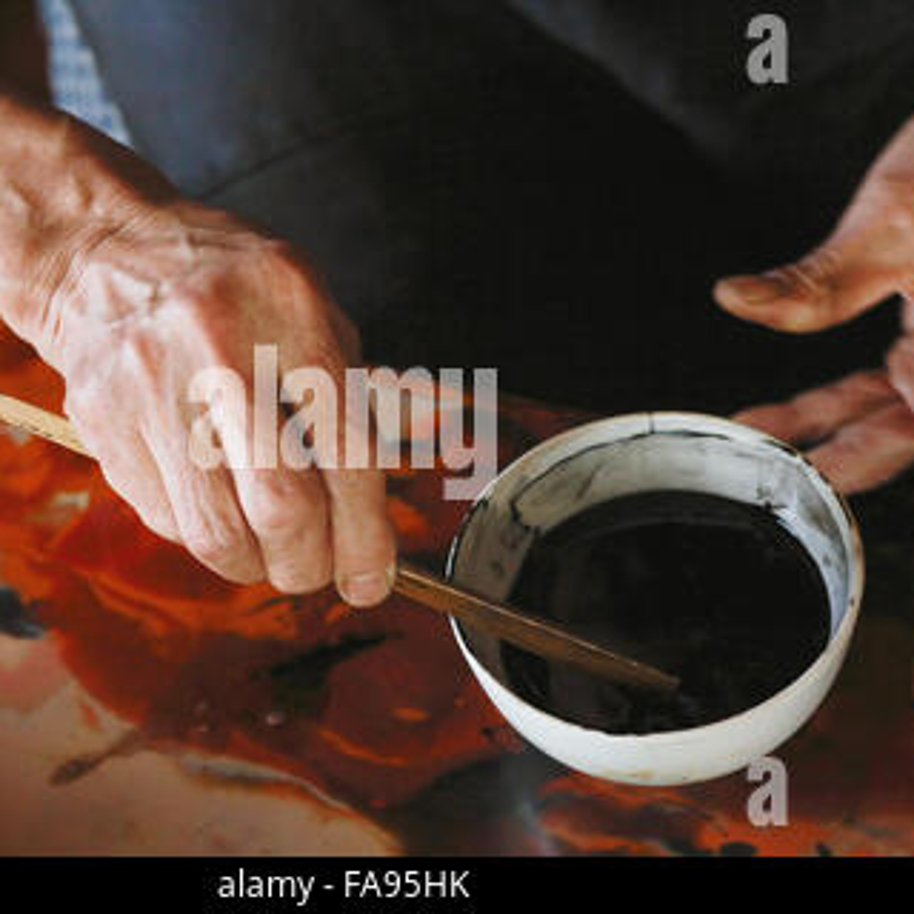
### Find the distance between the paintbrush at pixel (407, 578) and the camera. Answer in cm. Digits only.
60.4

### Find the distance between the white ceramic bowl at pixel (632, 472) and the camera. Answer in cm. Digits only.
63.9

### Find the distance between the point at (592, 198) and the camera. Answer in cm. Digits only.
81.8

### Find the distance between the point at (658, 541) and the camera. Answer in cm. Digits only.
63.9

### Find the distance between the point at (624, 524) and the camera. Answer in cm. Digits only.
64.5

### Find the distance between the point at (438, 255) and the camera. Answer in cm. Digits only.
79.8

